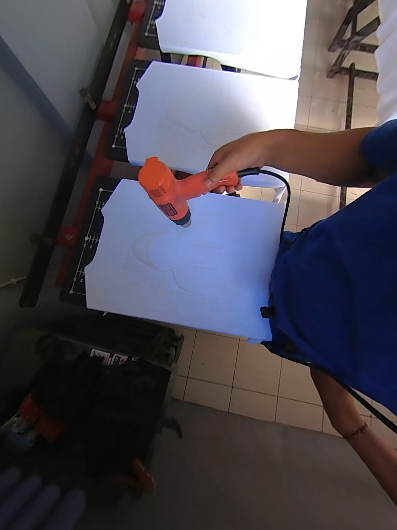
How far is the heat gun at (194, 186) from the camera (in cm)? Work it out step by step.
Endpoints: (145, 161), (258, 173)
Physical size ~ 25.6 cm
Size in the image = sqrt((258 - 145)**2 + (173 - 161)**2) = 114 px
Focal length ~ 190 px
Depth = focal length * physical size / size in the image = 190 * 25.6 / 114 = 42.7 cm
